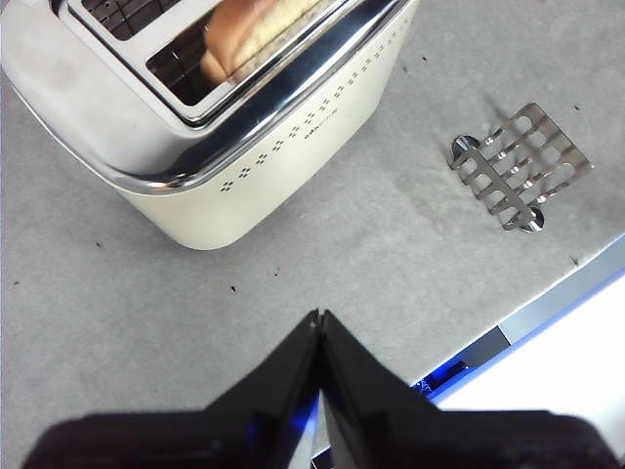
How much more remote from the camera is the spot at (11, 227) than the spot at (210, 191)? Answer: The spot at (11, 227) is 0.135 metres farther back.
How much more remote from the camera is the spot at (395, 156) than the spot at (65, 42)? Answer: The spot at (395, 156) is 0.204 metres farther back.
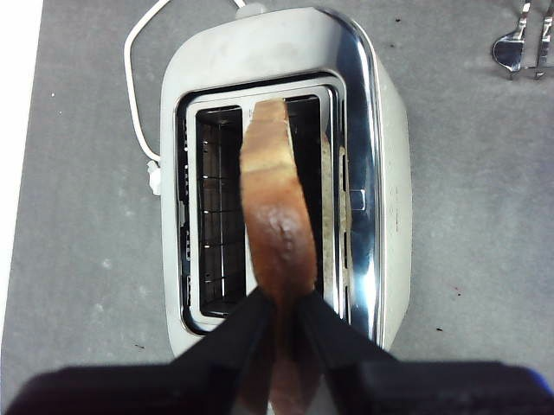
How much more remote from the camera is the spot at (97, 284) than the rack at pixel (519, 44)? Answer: The spot at (97, 284) is 0.212 metres farther back.
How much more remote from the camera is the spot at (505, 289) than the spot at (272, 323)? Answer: The spot at (505, 289) is 0.245 metres farther back.
